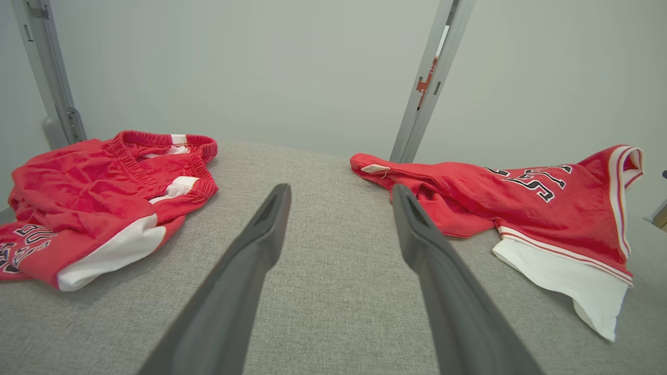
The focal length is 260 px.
### I'd like the distance from the camera to the garment seen at (495, 198). Use centimeters. No need to be exact.
32 centimetres

### Tell me which of pixel (127, 51) and pixel (465, 208) is more distant from the lens.
pixel (127, 51)

### I'd like the distance from the camera to pixel (163, 40). Use centimeters. No need to be exact.
64 centimetres

### Give me the depth of pixel (186, 162). Use centimeters. No need to be exact.
32 centimetres

### Would you say pixel (370, 15) lies more than 120 centimetres from where the camera is? Return a boolean.
false

